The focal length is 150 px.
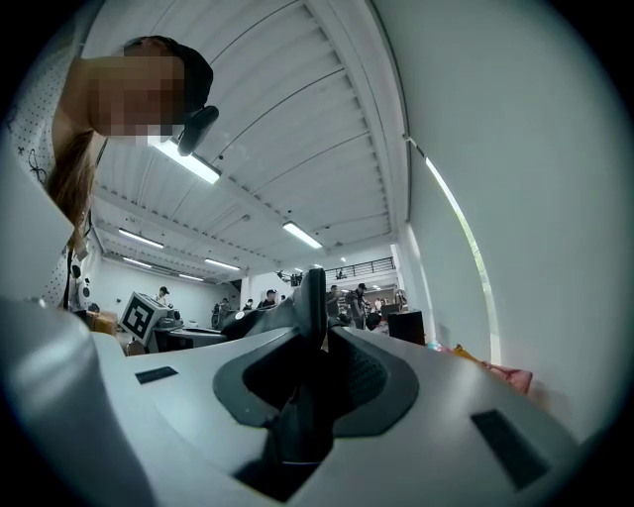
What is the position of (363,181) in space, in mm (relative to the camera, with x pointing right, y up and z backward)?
(694, 1074, -2080)

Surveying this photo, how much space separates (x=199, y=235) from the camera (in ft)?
9.619

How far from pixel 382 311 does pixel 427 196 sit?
317.6cm

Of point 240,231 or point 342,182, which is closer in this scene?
point 342,182

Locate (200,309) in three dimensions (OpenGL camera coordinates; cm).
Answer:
(-482.7, -236.9, -499.6)

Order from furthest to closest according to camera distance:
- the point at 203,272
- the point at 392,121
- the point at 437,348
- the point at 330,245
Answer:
the point at 203,272
the point at 330,245
the point at 437,348
the point at 392,121

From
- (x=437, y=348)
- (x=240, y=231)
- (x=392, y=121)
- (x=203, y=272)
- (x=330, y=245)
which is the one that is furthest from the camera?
(x=203, y=272)

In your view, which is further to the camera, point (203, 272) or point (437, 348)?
point (203, 272)

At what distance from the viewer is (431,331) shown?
180.8cm

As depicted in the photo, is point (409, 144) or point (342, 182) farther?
point (342, 182)

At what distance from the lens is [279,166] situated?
5.756ft

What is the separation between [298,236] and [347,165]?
4.870 feet

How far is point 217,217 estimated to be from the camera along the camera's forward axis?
2.526 m

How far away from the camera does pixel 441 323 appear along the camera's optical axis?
145.8cm

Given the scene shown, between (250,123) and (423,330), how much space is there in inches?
113.76

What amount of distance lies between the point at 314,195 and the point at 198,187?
72.43 inches

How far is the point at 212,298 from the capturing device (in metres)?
5.416

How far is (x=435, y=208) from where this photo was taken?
1.148m

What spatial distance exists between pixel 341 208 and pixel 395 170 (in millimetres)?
1211

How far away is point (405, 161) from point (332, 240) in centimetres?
263.1

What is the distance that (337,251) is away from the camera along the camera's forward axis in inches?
167.57

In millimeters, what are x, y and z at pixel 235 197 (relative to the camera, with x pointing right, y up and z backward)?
(-1194, 798, -1934)

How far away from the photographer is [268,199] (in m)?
2.302
